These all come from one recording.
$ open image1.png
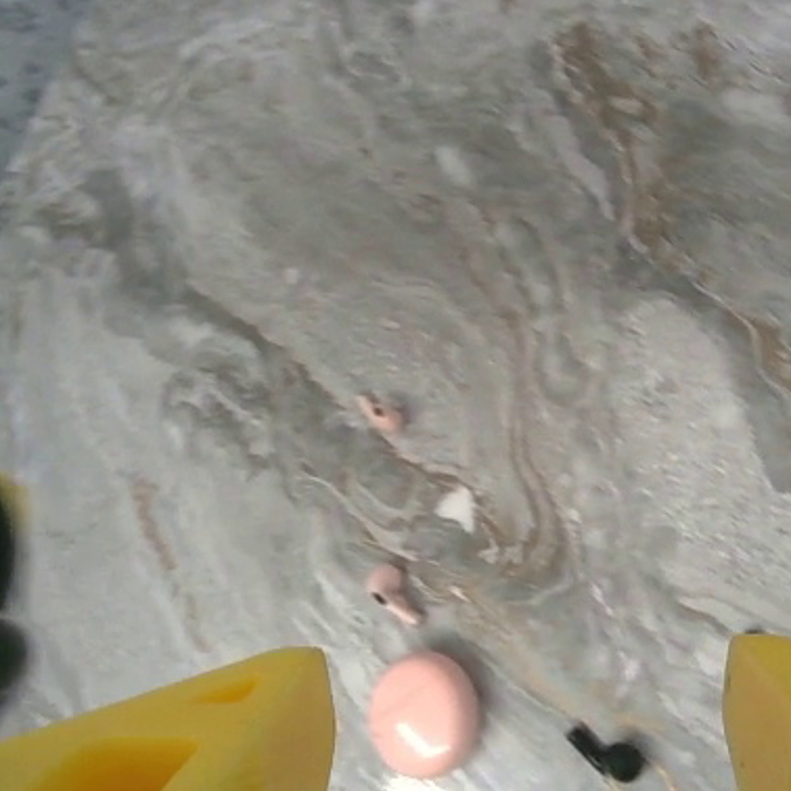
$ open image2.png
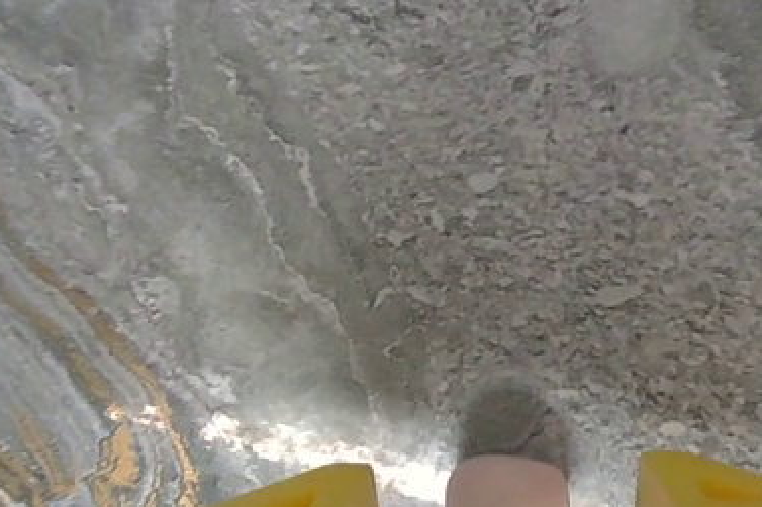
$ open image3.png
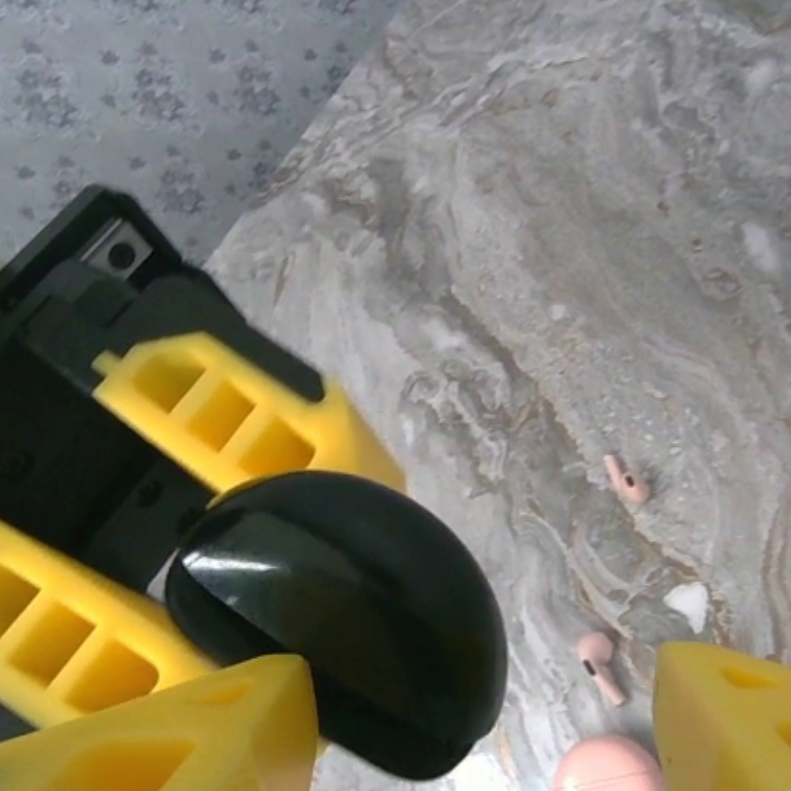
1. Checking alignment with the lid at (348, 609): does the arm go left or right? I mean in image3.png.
Left
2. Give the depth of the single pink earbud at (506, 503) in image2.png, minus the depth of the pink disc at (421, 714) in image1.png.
-8.9 inches
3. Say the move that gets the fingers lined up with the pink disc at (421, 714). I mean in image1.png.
1.6 inches left; 7.7 inches down
